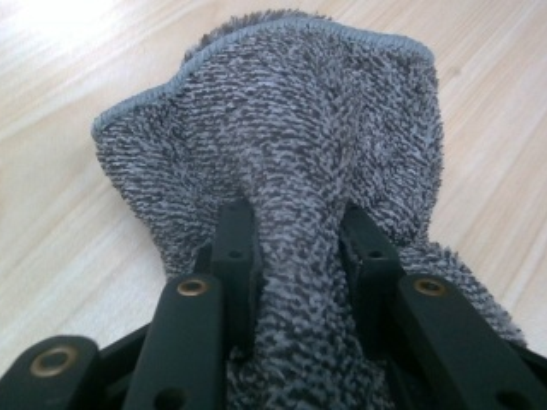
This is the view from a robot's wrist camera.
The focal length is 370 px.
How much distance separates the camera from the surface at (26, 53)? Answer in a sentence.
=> In this image, the depth of the surface at (26, 53) is roughly 0.155 m.
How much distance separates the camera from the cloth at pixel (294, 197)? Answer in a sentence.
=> In this image, the depth of the cloth at pixel (294, 197) is roughly 0.082 m.
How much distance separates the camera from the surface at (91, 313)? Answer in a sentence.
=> In this image, the depth of the surface at (91, 313) is roughly 0.116 m.
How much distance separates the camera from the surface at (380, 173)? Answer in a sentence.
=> In this image, the depth of the surface at (380, 173) is roughly 0.099 m.
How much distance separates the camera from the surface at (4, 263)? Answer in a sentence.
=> In this image, the depth of the surface at (4, 263) is roughly 0.119 m.
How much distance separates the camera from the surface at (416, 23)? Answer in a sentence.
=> In this image, the depth of the surface at (416, 23) is roughly 0.187 m.
